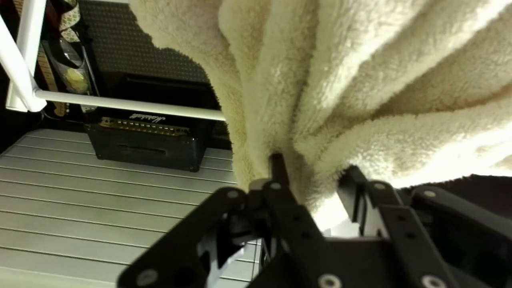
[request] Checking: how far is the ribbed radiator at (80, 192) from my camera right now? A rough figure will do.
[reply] I'd say 131 centimetres.
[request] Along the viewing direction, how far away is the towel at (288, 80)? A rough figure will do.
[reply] 13 centimetres from the camera.
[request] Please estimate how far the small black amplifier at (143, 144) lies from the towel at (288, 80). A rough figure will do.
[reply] roughly 120 centimetres
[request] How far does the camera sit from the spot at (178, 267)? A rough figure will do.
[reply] It's about 8 centimetres away.
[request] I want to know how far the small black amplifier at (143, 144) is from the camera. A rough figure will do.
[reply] Its depth is about 123 centimetres.
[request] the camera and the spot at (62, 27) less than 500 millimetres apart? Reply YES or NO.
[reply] NO
